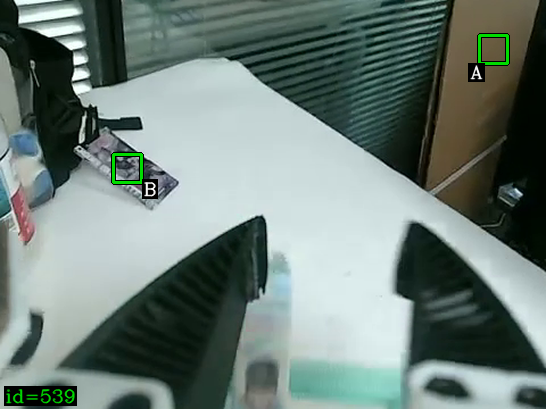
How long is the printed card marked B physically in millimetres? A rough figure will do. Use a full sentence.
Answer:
Tip to tip, the printed card marked B measures about 93 millimetres.
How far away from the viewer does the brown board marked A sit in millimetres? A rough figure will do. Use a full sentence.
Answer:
The distance from the camera to the brown board marked A is 1144 millimetres.
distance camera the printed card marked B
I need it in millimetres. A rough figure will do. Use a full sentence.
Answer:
Seen from the camera, the printed card marked B lies at a depth of 521 millimetres.
